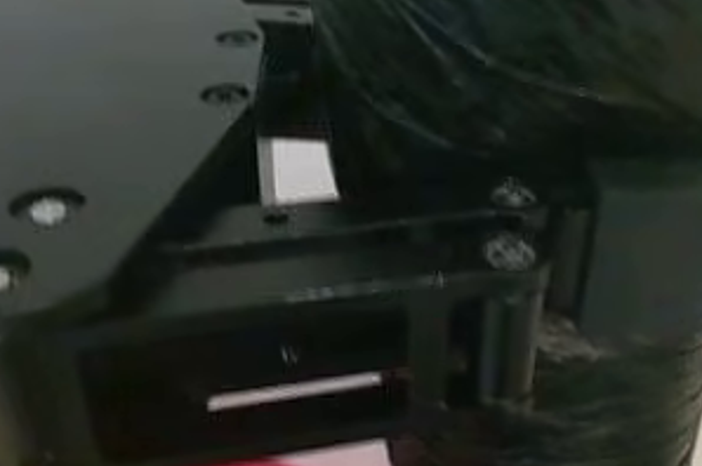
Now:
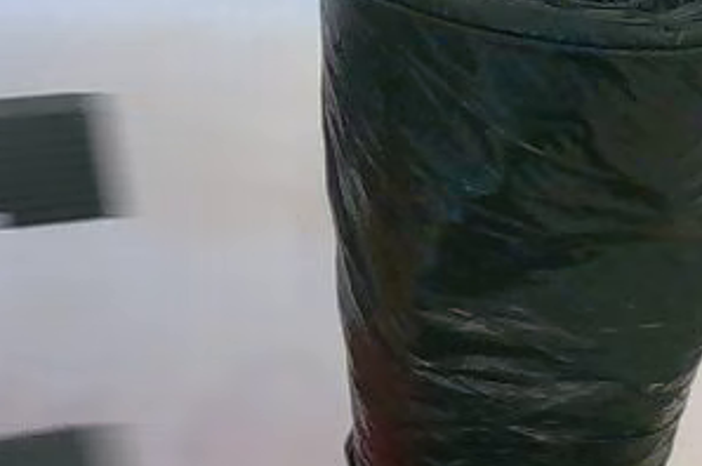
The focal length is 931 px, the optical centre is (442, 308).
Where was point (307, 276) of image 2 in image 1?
hidden
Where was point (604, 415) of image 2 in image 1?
on the gripper
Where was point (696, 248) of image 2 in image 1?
on the gripper
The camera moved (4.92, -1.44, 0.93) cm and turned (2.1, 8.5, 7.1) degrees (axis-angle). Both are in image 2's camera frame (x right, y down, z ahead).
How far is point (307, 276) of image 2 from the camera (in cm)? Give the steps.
Match in image 1: hidden, so can't triangulate
Depth ~ 27.1 cm
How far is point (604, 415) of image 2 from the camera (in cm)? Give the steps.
Match in image 1: it moves with the camera, so can't triangulate
Depth ~ 10.7 cm
